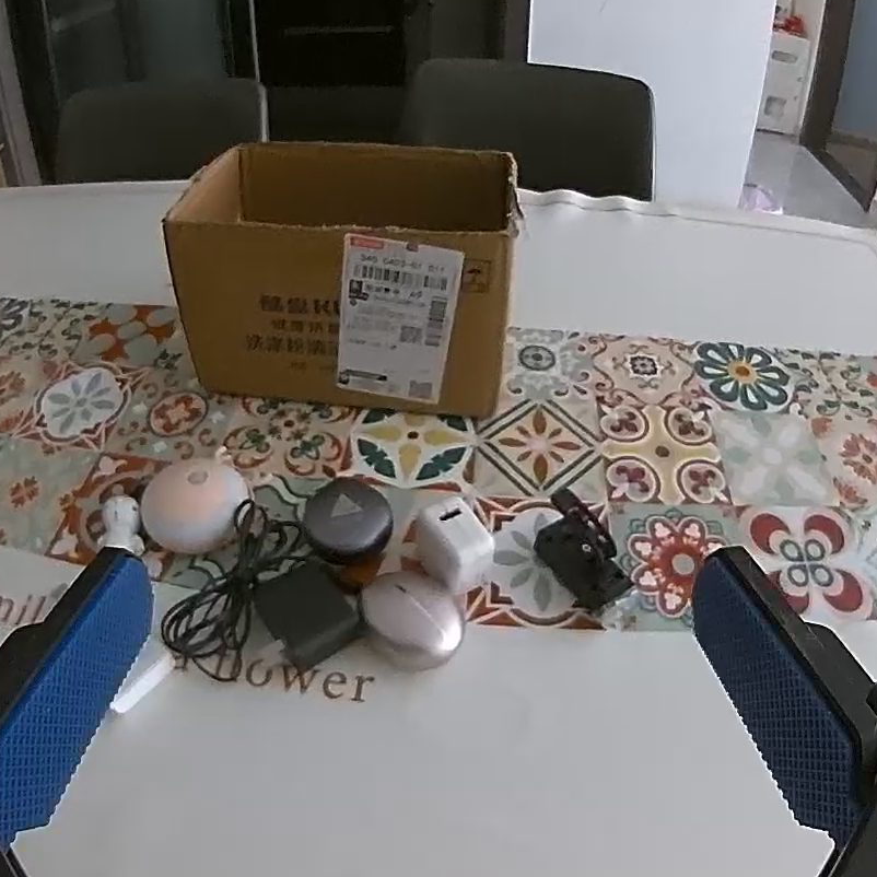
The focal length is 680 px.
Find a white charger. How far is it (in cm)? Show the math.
Location: (456, 549)
Edges: (424, 505), (479, 581)
Apparent size = √((479 − 424)² + (581 − 505)²) = 94 px
Physical size ≈ 5.3 cm
Depth = focal length × physical size ÷ apparent size = 680 × 5.3 ÷ 94 = 38.3 cm
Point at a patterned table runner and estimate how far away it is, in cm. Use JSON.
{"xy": [876, 486], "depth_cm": 42.7}
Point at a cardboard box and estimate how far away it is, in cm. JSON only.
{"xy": [261, 234], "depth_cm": 41.3}
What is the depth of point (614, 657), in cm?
34.1
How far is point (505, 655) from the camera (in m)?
0.346
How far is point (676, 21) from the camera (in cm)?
136.2
